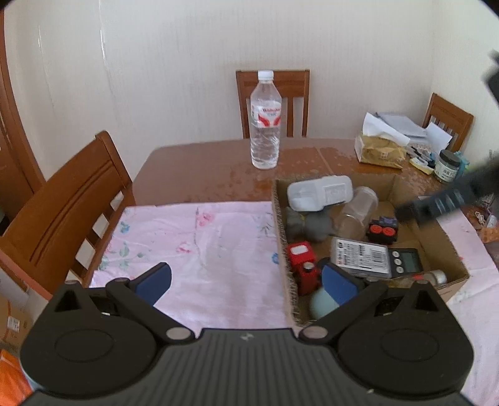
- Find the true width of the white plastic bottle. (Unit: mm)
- 42 mm
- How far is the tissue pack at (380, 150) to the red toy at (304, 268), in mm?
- 438 mm
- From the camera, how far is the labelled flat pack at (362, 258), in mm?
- 276 mm
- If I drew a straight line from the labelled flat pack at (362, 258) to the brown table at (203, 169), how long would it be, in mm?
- 407 mm
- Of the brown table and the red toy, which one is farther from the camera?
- The brown table
